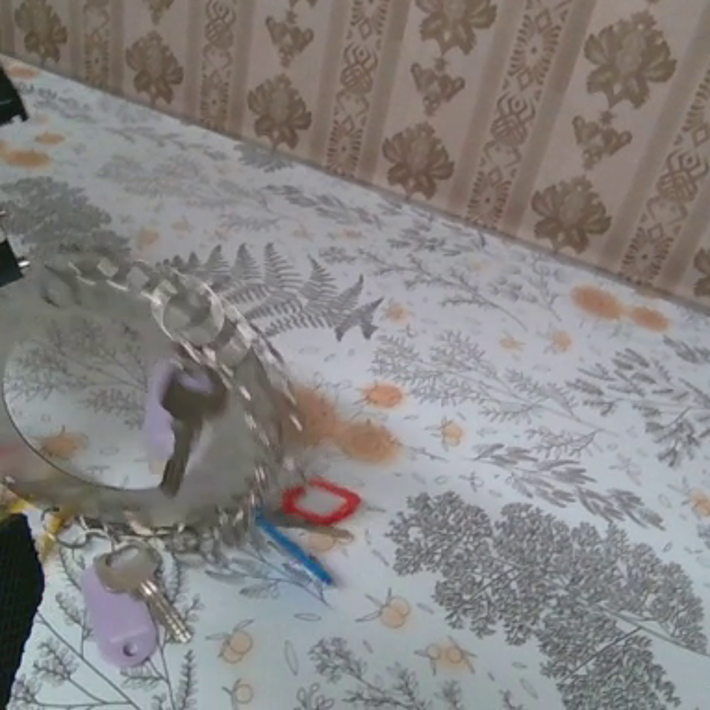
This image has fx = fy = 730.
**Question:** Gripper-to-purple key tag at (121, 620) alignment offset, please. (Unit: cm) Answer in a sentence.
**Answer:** Move 10.7 cm left and 18.2 cm down to align with the purple key tag at (121, 620).

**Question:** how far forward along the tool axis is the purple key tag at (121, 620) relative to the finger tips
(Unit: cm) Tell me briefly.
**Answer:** About 13.5 cm along the axis.

